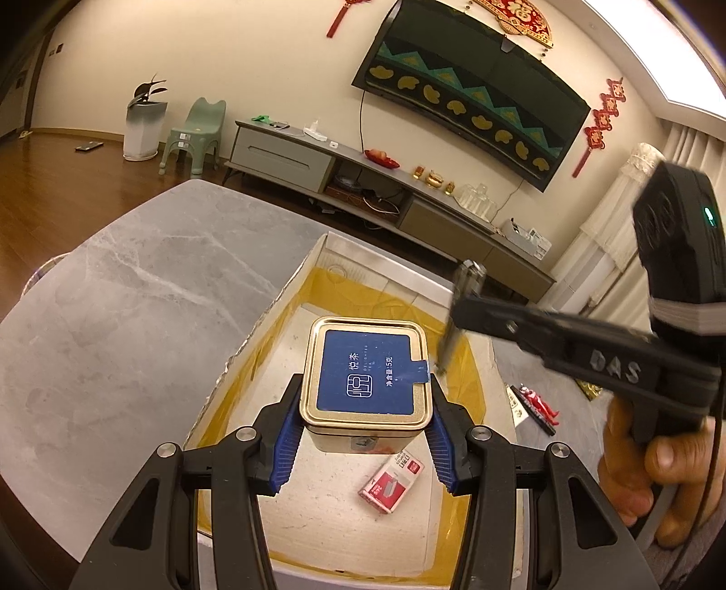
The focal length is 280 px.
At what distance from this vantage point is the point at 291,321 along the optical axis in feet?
1.15

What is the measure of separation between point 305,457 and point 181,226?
1.382 ft

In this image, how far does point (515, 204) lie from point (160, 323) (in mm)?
2091

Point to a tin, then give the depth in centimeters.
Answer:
[367,376], 10.0 centimeters

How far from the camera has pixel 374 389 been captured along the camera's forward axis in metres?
0.10

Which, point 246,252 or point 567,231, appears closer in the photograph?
point 246,252

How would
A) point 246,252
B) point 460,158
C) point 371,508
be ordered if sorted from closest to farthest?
point 371,508 → point 246,252 → point 460,158

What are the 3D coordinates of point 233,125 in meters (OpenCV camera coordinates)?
(-0.906, -1.275, 1.484)

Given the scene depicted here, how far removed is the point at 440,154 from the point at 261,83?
4.256 ft

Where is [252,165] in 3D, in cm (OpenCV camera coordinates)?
(-65.3, -84.2, 140.5)

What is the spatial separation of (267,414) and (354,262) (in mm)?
255

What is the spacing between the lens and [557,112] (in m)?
1.12

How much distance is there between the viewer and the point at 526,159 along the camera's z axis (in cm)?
138.8

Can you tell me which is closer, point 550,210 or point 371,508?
point 371,508

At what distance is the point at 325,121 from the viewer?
1485mm

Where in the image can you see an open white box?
(291, 291)

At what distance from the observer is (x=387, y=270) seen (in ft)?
1.07

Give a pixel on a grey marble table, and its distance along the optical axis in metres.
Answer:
[136, 294], 0.270 metres

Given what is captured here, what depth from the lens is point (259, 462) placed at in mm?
69

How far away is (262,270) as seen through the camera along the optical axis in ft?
1.34
